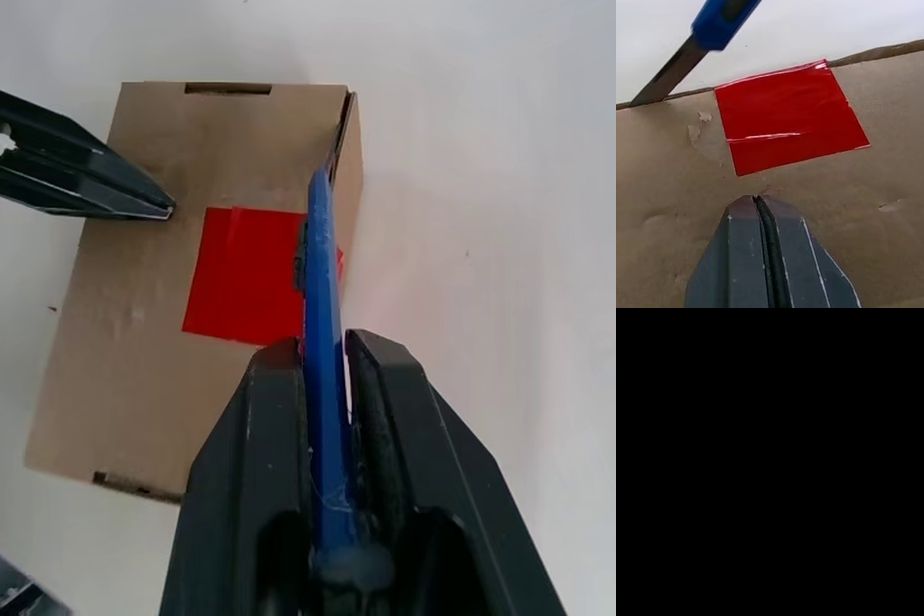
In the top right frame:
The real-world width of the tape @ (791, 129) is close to 4.4 cm.
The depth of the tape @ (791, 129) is 12.2 cm.
